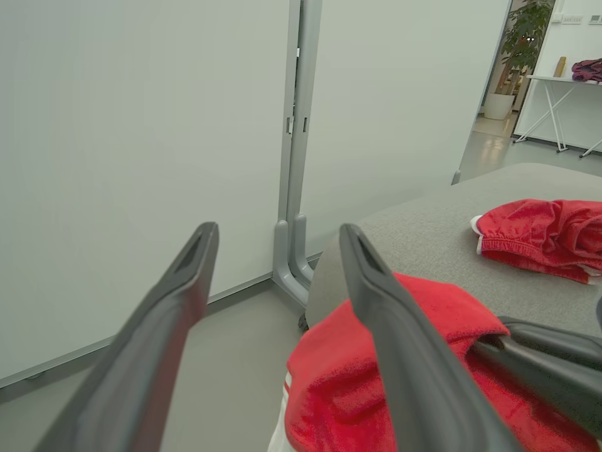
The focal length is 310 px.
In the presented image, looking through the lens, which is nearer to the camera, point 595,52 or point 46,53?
point 46,53

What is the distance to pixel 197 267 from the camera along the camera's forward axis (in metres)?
0.084

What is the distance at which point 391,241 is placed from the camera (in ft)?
1.793

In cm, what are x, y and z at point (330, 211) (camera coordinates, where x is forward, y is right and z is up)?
(93.8, 9.0, 4.4)

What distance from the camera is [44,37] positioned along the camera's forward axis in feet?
1.159

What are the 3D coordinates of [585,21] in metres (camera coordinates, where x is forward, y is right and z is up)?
(3.051, 2.826, 2.025)

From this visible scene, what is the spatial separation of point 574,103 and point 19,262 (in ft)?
14.784

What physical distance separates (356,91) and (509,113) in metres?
4.753

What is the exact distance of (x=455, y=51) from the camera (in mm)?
1020

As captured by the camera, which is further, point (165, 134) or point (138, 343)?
point (165, 134)

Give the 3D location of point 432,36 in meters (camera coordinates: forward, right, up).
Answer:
(0.909, 0.387, 0.560)

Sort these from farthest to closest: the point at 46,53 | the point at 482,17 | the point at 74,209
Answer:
the point at 482,17 > the point at 74,209 > the point at 46,53

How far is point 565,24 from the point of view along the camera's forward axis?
3.162 metres

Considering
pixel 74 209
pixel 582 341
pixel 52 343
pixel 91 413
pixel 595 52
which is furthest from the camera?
pixel 595 52

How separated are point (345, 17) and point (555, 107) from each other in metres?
3.751

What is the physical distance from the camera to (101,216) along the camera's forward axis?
500 millimetres

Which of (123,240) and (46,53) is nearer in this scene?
(46,53)

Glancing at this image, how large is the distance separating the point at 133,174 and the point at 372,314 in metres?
0.540

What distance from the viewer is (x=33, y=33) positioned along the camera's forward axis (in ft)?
1.128

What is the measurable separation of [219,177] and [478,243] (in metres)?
0.479

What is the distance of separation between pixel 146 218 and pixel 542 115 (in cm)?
432.5

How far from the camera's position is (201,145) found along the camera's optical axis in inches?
22.73

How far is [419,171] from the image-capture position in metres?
1.186
